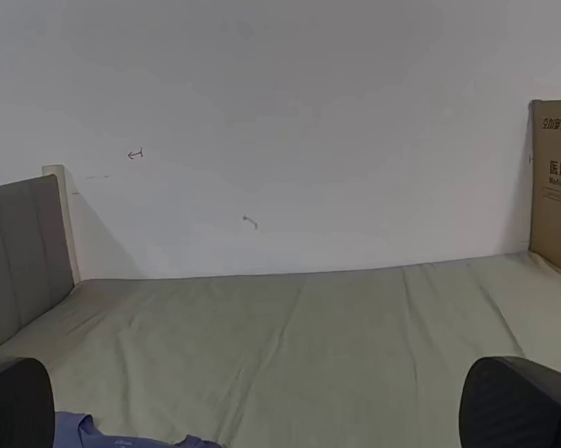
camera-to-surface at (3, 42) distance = 98.0 cm.
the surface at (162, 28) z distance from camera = 99.7 cm.
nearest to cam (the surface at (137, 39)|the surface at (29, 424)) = The surface at (29, 424).
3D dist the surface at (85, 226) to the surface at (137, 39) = 60.7 cm.
